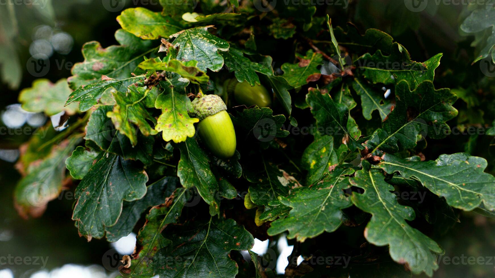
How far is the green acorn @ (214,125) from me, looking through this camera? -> 6.9 inches
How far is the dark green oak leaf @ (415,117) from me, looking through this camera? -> 6.9 inches
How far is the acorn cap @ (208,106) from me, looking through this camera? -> 6.9 inches
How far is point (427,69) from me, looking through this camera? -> 7.1 inches
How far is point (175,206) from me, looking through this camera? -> 7.8 inches
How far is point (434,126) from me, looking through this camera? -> 6.8 inches
